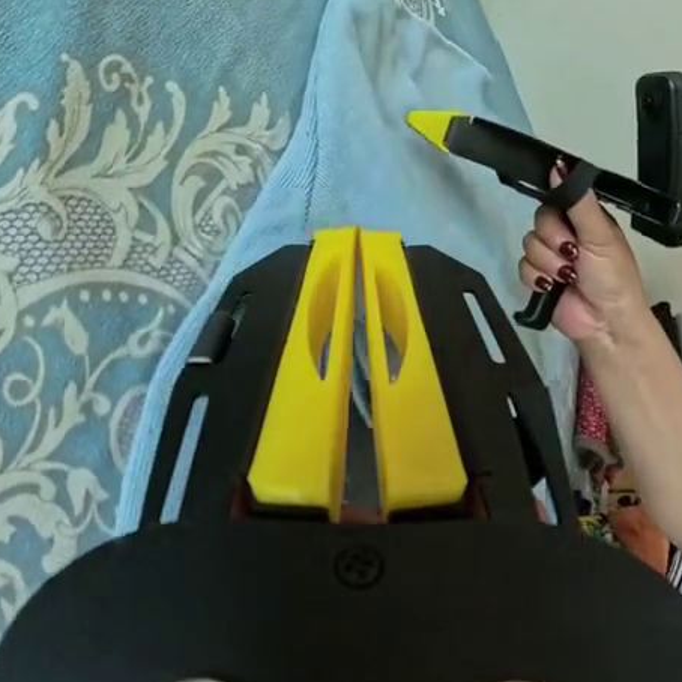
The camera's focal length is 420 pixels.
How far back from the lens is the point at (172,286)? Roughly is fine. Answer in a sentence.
I'd say 17 cm.
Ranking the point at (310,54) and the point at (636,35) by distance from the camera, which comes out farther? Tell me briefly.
Looks like the point at (636,35).
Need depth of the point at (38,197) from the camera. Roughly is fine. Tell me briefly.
12 cm or so.
